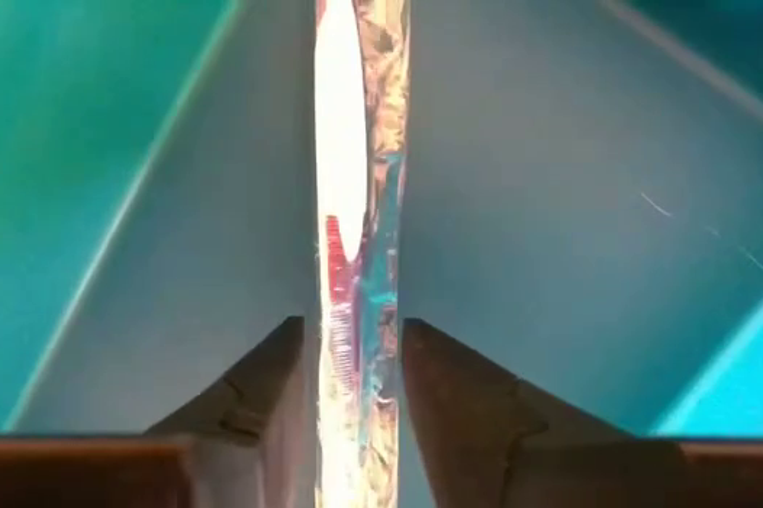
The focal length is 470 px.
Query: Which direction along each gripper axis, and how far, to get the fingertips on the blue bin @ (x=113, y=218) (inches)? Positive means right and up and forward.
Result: (-2.6, 0.8, 1.1)
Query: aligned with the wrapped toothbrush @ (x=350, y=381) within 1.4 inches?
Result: Yes
